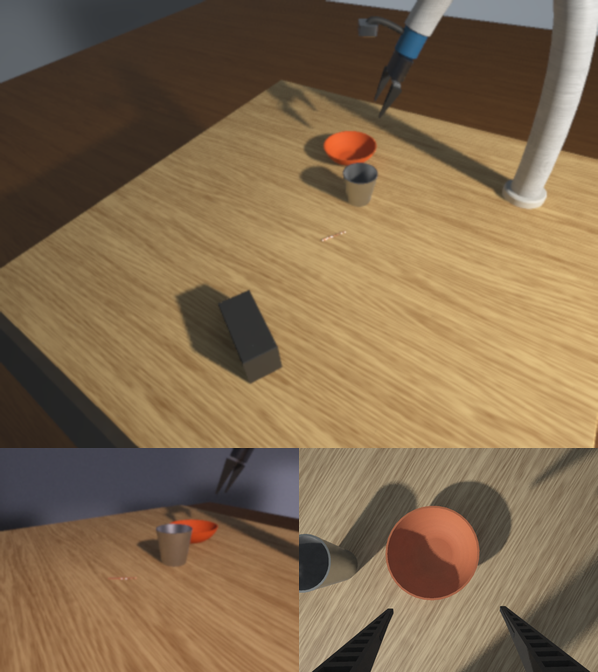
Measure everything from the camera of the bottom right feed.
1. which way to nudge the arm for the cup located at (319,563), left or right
Left.
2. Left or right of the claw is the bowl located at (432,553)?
Left.
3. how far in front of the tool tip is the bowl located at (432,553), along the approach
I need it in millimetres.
Around 146 millimetres.
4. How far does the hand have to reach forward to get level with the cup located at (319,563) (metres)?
Around 0.143 metres.
